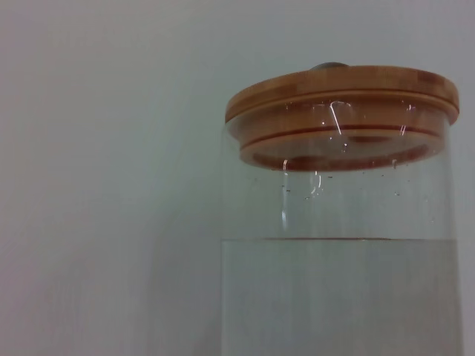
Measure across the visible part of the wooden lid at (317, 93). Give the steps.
Real size ~ 12.7 cm
Opposite edges: (238, 93), (458, 95)
Size in the image = sqrt((458 - 238)**2 + (95 - 93)**2) = 220 px
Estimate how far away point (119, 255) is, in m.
0.378
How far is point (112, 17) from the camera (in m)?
0.412
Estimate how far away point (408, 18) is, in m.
0.458
